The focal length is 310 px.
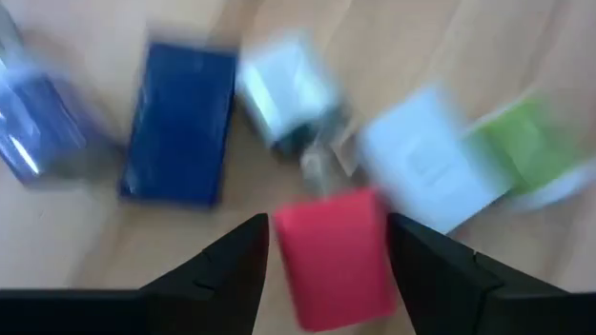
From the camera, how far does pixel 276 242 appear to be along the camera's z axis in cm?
11.7

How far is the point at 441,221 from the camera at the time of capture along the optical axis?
9.7cm

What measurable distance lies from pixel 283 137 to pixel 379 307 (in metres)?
0.059

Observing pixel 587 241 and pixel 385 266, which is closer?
pixel 385 266

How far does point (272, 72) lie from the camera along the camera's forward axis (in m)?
0.095

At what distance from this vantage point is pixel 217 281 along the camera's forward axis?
0.061m

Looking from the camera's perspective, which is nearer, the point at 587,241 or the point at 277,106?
the point at 277,106

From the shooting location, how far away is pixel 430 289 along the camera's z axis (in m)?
0.076

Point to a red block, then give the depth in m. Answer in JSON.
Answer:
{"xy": [338, 253], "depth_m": 0.088}

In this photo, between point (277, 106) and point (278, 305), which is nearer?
point (277, 106)

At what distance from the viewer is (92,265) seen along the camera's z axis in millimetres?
114

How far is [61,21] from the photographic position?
12.2 cm

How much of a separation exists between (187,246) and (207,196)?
2.8 centimetres

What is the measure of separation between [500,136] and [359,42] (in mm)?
64

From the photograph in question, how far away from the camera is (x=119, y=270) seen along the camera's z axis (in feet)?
0.375

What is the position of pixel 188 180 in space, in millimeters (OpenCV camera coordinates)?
(-36, 4, 101)

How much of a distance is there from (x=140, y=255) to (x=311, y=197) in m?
0.067

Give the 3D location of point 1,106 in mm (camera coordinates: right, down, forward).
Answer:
(-84, -17, 88)
